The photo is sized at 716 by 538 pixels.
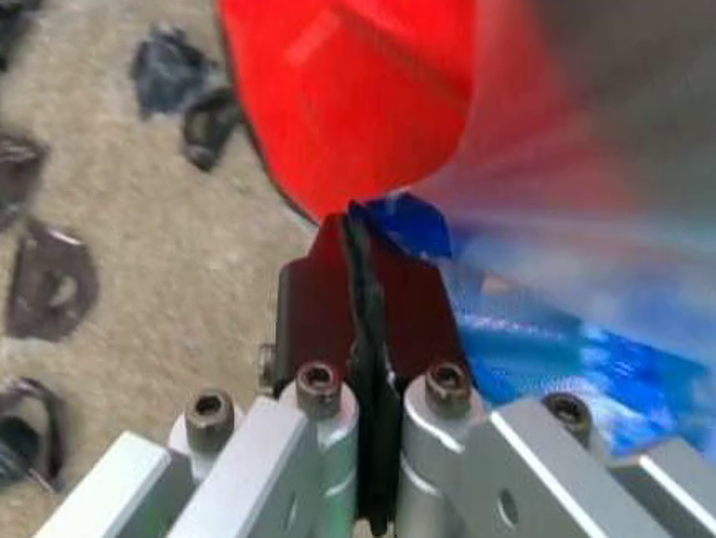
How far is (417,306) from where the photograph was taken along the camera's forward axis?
11.3cm

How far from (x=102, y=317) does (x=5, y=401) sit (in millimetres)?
74

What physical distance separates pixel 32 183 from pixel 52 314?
0.260ft

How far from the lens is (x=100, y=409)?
0.363 meters

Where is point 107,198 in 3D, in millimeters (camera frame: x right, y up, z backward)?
(-193, 41, -397)

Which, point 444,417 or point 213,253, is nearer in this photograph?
point 444,417

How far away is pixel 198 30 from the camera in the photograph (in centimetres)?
45.1

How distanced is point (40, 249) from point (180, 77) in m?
0.152

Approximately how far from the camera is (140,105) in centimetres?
42.1

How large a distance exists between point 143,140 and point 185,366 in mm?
141

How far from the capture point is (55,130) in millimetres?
395

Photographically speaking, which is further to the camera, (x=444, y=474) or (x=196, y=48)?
(x=196, y=48)

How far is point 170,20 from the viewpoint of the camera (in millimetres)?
445

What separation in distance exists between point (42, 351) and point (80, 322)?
0.094 feet

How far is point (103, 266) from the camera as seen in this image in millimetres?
385

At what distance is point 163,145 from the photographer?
0.420 meters

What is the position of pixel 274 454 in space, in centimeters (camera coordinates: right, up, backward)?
(-1.1, -1.9, -7.4)

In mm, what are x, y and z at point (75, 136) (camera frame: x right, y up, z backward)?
(-221, 77, -399)

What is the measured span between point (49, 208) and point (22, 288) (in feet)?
0.160

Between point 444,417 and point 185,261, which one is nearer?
point 444,417

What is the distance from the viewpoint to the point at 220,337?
39.9 cm
